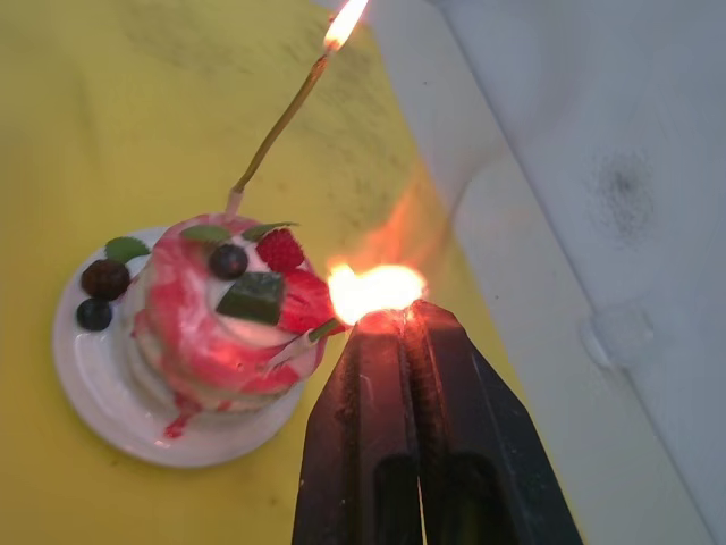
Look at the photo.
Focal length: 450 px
Please determine how far apart the surface at (475, 412) and the surface at (144, 127) are. (in centimeters) Number only.
Answer:
27.5
Please determine how far apart the surface at (8, 292) and the surface at (188, 445) are. (in centimeters) Number only.
Answer:
10.3
Please determine how far apart the surface at (174, 45) and the surface at (509, 196) are. (in centimeters) Number only.
Answer:
42.8
